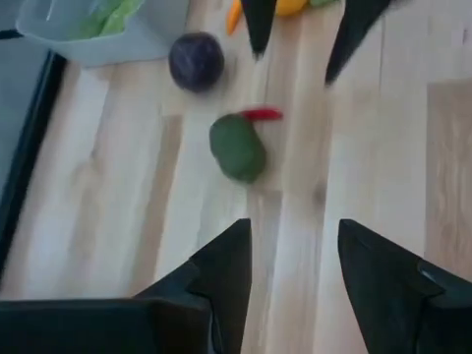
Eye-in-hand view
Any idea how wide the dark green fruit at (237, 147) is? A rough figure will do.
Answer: Roughly 5 cm.
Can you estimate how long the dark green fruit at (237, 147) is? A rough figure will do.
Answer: Roughly 7 cm.
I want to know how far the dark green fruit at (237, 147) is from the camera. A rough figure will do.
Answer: Roughly 30 cm.
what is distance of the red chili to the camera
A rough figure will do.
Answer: Roughly 34 cm.
